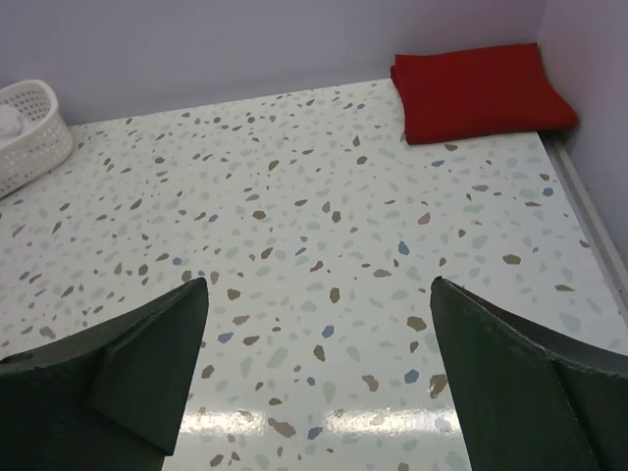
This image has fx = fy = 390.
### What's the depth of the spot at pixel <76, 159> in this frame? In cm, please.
72.3 cm

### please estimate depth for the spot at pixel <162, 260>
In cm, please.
53.3 cm

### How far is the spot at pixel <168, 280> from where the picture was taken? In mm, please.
511 mm

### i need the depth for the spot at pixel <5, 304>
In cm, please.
53.8 cm

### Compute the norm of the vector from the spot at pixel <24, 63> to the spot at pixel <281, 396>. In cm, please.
80.7 cm

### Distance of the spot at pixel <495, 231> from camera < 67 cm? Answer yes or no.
yes

